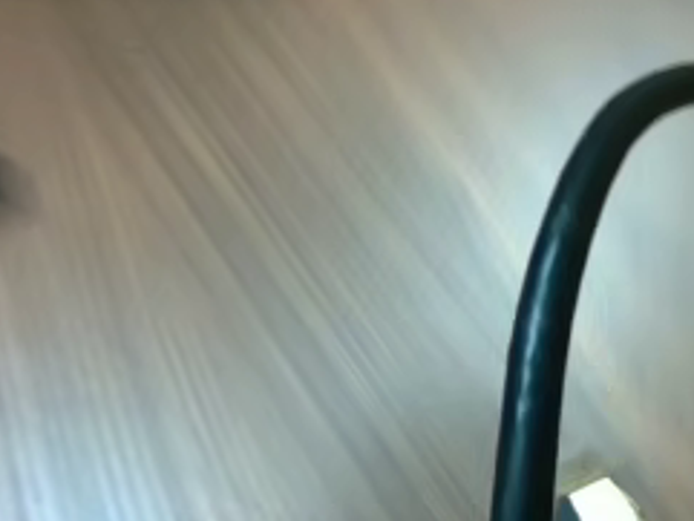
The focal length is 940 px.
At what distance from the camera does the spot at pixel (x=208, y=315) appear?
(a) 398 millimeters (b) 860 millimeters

a

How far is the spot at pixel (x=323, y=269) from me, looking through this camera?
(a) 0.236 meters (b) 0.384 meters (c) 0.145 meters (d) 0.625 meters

b

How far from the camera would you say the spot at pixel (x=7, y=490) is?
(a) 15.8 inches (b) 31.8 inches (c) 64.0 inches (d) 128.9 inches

a

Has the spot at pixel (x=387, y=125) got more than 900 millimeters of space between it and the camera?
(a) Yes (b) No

b

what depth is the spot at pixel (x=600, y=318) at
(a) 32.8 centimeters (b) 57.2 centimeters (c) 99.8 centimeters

a

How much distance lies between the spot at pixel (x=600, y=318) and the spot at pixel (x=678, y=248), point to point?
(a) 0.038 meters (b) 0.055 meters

a

